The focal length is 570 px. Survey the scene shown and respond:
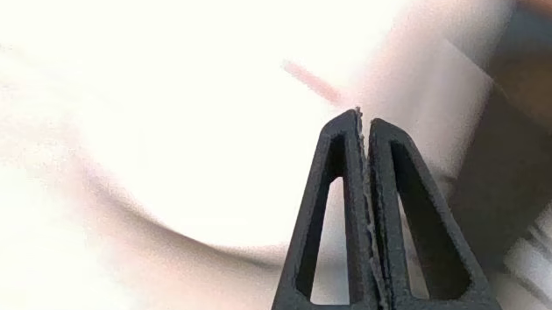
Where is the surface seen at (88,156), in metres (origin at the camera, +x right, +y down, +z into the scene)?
(-0.133, 0.000, 0.418)

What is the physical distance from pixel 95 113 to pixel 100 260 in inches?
5.78

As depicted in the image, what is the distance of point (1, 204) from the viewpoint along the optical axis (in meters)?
0.375

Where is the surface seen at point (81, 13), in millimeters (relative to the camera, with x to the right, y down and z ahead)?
(-188, -139, 566)

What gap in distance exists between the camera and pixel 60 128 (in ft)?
1.434

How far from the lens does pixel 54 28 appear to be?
0.541 m

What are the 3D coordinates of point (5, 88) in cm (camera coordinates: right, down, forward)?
(-21.4, -5.3, 46.6)

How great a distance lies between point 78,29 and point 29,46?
0.166 ft

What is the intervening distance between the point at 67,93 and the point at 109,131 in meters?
0.061

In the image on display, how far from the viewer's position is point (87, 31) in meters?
0.542

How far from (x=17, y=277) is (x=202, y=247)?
10.8 cm

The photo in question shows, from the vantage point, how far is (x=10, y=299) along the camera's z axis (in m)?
0.325

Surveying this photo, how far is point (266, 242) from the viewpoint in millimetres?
327

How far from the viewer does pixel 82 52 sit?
517 millimetres

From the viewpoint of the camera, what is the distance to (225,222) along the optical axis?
0.330 m

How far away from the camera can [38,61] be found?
497 mm
